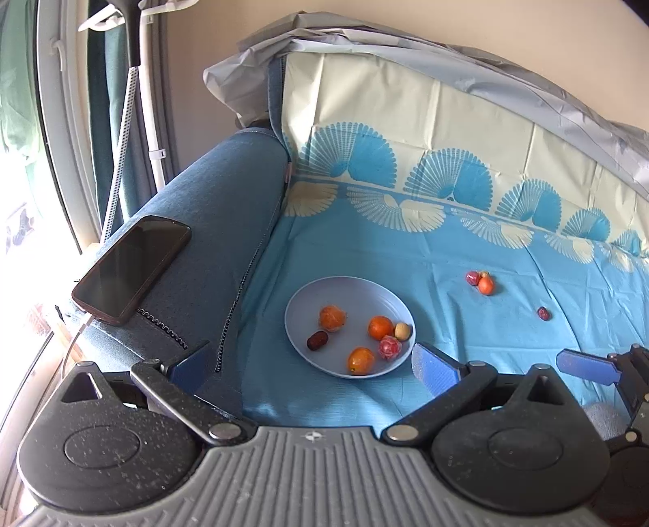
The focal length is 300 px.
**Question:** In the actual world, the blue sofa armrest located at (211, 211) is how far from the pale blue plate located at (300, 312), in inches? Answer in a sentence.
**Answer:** The vector from the blue sofa armrest located at (211, 211) to the pale blue plate located at (300, 312) has a length of 7.9 in.

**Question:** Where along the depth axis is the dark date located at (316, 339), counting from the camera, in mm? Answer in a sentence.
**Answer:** The dark date located at (316, 339) is at a depth of 411 mm.

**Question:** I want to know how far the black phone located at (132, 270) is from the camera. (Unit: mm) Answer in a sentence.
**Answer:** From the viewpoint of this photo, the black phone located at (132, 270) is 276 mm away.

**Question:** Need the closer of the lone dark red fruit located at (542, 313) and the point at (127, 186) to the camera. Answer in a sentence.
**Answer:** Between the lone dark red fruit located at (542, 313) and the point at (127, 186), the one that comes first in depth is the lone dark red fruit located at (542, 313).

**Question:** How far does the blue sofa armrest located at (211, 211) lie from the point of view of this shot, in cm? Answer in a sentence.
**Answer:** From the viewpoint of this photo, the blue sofa armrest located at (211, 211) is 41.1 cm away.

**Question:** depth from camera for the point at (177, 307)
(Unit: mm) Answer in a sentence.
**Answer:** Seen from the camera, the point at (177, 307) lies at a depth of 292 mm.

